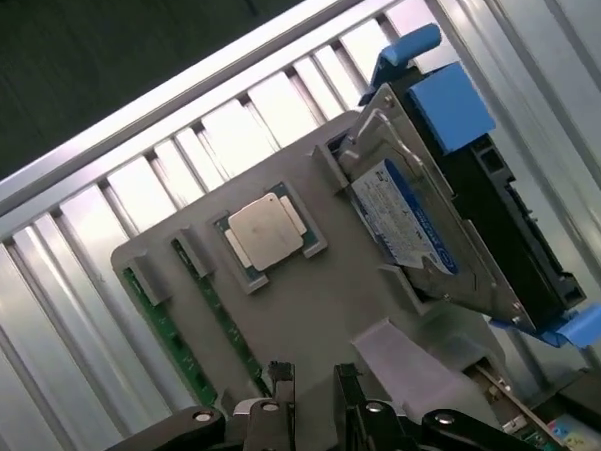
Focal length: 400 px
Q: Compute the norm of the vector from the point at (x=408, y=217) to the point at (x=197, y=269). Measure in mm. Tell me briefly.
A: 139 millimetres
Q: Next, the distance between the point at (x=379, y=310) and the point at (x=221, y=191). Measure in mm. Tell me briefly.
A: Roughly 141 millimetres in a straight line.
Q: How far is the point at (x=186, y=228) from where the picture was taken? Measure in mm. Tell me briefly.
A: I'd estimate 274 millimetres.
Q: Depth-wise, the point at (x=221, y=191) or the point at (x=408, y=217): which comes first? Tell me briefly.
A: The point at (x=408, y=217) is closer to the camera.
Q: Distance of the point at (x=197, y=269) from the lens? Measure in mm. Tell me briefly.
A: The point at (x=197, y=269) sits about 253 millimetres away.
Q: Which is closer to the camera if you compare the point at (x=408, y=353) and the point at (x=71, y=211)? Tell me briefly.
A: the point at (x=408, y=353)
